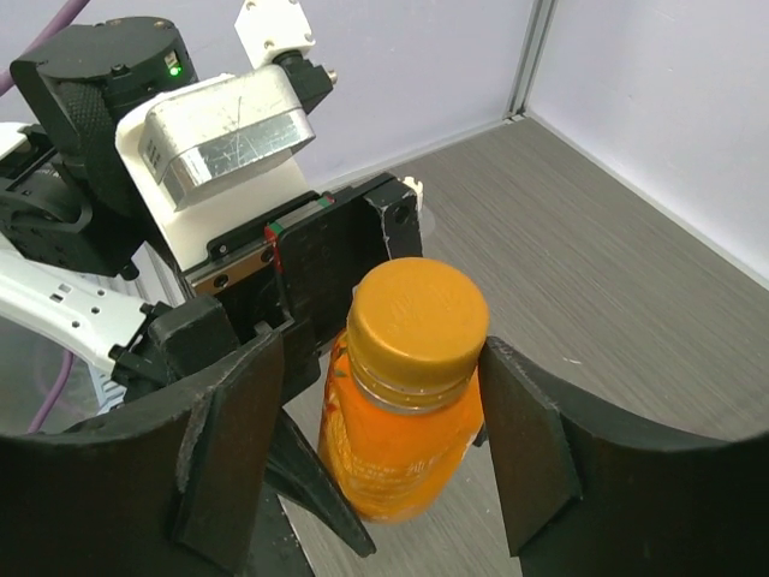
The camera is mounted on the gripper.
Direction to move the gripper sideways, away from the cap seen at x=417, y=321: left.
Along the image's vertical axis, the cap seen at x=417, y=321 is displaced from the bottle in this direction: up.
